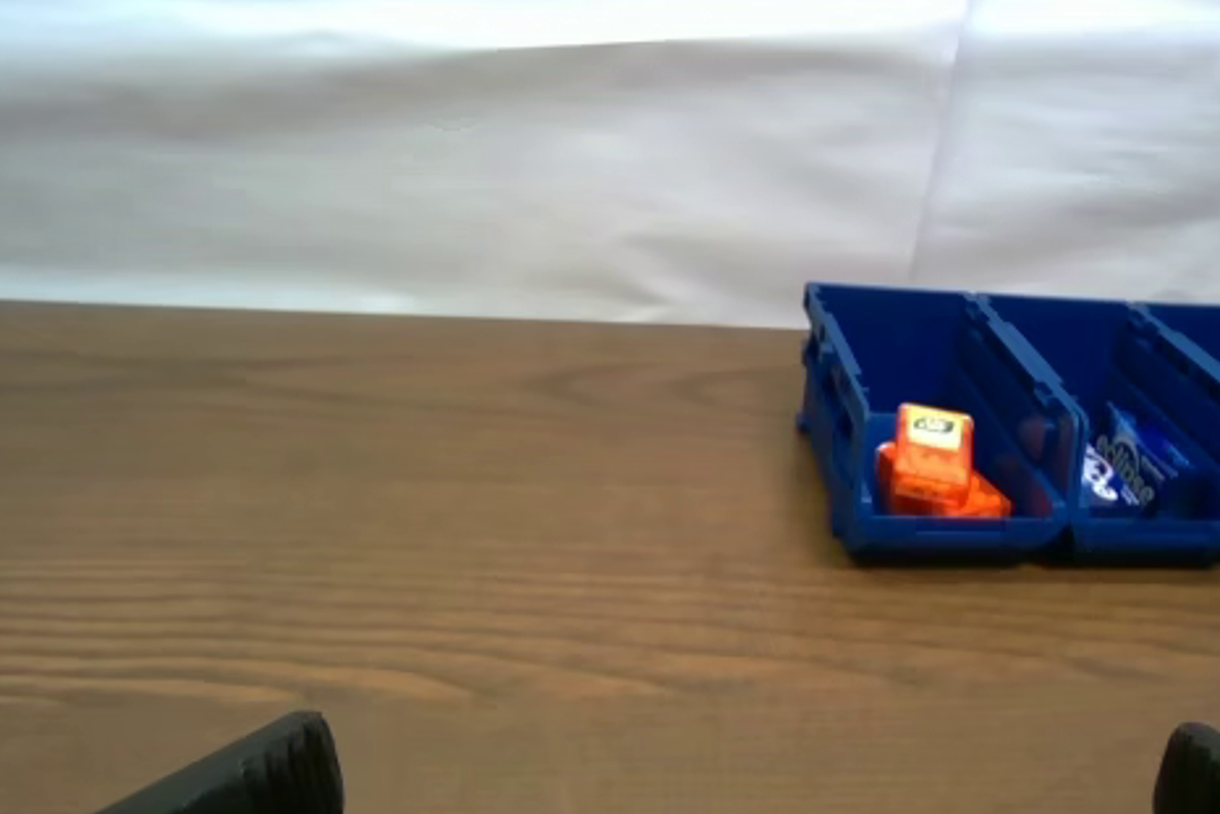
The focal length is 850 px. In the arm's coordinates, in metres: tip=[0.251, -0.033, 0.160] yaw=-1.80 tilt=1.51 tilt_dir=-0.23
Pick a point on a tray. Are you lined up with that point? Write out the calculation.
Tray: pixel (1142, 435)
Spot straight below the gripper: below the picture
Gap right in the picture ≈ 0.205 m
Gap up in the picture ≈ 0.335 m
Picture right, in the arm's axes = (cos(yaw), sin(yaw)) = (cos(-1.80), sin(-1.80)) = (-0.227, -0.974)
Picture up, in the arm's axes = (-sin(yaw), cos(yaw)) = (0.974, -0.227)
Move = gap right × picture right + gap up × picture up = 0.205 × (-0.227, -0.974) + 0.335 × (0.974, -0.227) = (0.280, -0.276) m
Goal = tip + move = (0.251, -0.033) + (0.280, -0.276) = (0.531, -0.309) m
Distance to move = √(0.280² + (-0.276)²) = 0.393 m
Lined up (within 0.02 m)? 0.393 ≥ 0.02, so no
